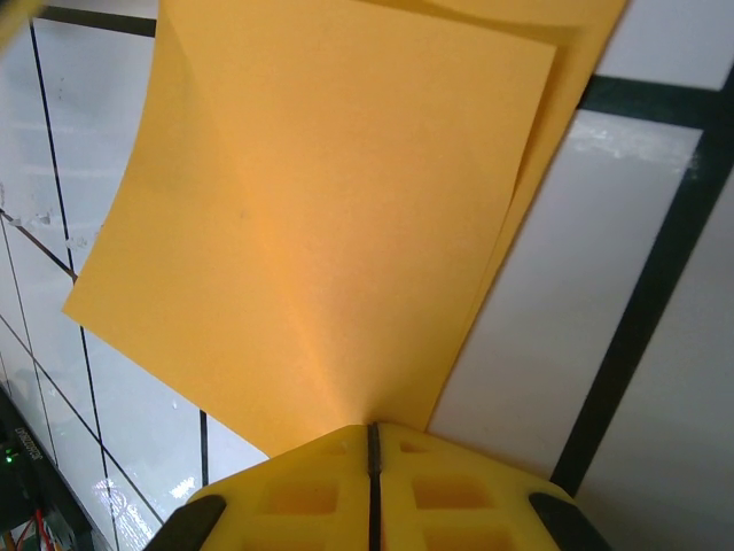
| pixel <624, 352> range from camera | 2.3 inches. |
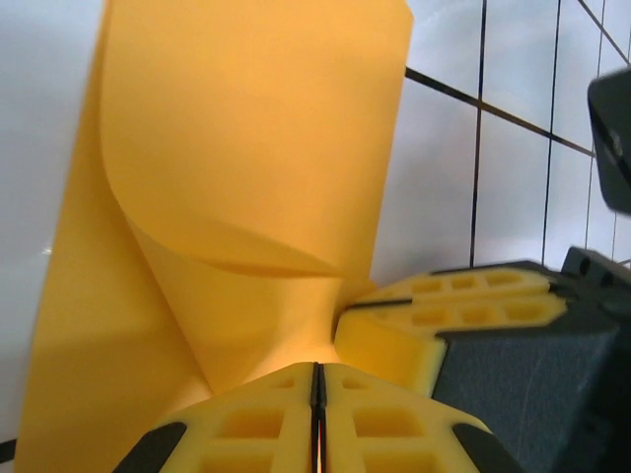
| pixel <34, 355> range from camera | 2.9 inches. |
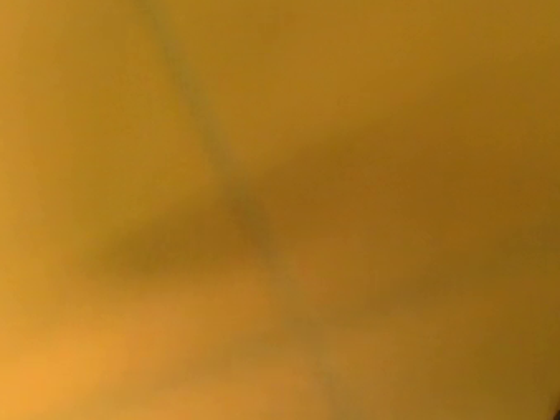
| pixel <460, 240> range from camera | 3.7 inches. |
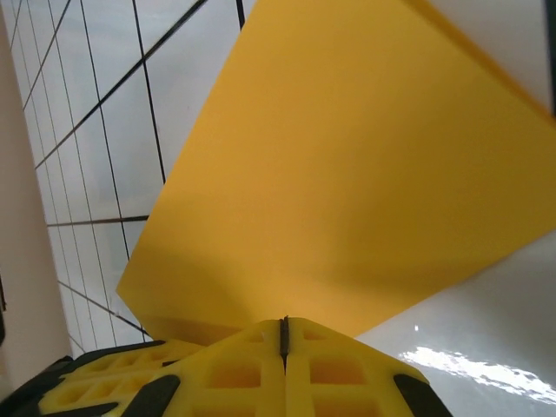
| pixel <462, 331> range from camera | 3.8 inches. |
